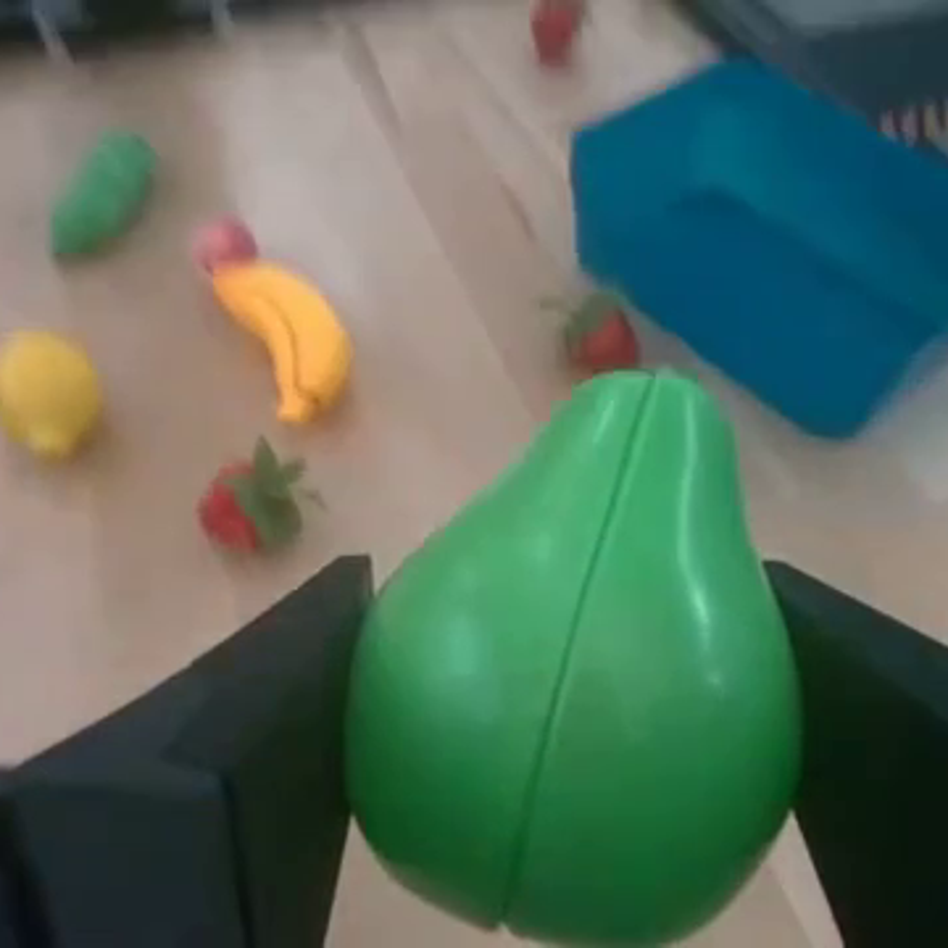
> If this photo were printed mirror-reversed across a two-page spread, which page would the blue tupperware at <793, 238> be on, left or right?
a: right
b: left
b
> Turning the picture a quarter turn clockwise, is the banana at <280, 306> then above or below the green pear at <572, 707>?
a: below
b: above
b
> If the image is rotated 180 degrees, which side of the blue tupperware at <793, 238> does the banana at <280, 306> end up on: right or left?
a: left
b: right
b
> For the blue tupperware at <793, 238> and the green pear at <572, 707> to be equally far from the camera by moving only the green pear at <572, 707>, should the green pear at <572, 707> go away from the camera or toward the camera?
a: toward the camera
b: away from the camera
b
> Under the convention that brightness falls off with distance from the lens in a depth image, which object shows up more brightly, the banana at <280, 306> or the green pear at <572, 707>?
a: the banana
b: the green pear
b
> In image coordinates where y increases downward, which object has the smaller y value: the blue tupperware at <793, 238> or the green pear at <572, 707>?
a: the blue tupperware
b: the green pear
a
